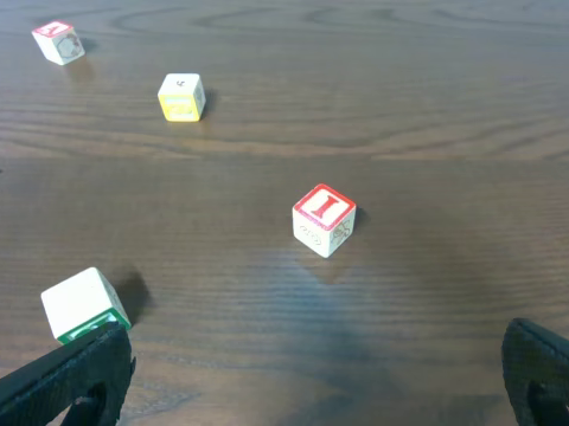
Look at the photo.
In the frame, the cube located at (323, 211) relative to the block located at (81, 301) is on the right.
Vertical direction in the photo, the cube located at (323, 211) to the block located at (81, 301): down.
